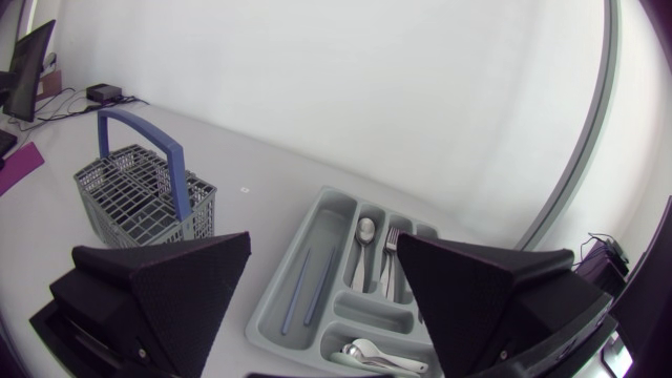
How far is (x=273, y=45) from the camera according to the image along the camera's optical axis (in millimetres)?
633

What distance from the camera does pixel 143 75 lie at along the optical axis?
0.753 m

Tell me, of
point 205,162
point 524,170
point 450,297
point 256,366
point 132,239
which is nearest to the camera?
point 450,297

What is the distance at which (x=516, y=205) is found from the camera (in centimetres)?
68.2

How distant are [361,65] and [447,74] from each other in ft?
0.821

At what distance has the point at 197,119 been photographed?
788 mm

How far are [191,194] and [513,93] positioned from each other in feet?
2.783

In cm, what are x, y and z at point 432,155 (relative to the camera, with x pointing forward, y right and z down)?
(68.5, 32.6, -6.5)

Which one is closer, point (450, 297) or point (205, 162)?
point (450, 297)

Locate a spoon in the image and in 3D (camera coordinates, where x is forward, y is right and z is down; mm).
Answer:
[365,228], at (486, 82, 107)

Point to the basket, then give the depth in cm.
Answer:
(142, 189), 25.3 cm

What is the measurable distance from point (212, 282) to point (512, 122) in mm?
833

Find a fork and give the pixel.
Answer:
(391,249)

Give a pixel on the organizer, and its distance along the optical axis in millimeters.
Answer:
(286, 266), 324 millimeters

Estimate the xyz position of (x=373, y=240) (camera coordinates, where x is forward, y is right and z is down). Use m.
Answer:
(0.482, 0.098, 0.134)

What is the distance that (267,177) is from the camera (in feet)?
1.945

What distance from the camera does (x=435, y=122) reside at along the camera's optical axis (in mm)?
639

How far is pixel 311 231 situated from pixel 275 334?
22.6 cm

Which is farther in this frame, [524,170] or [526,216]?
[526,216]

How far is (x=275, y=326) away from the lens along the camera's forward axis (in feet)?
0.903

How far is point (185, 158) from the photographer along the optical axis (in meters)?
0.555
